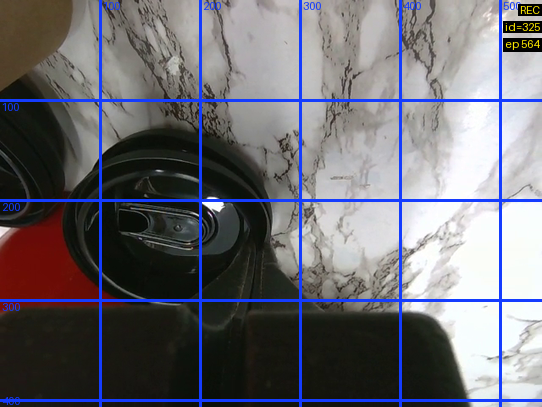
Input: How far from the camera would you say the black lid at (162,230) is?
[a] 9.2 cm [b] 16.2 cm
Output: [b]
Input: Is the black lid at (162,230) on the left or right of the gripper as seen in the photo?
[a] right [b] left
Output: [b]
